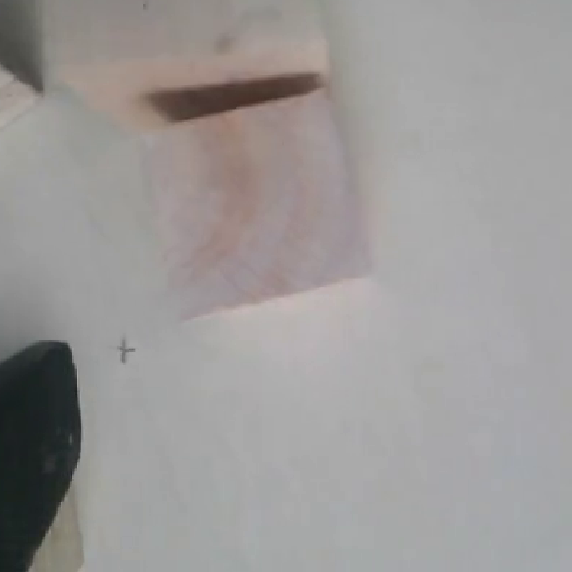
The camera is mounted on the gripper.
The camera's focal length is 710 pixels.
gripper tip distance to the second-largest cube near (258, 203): 10.8cm.
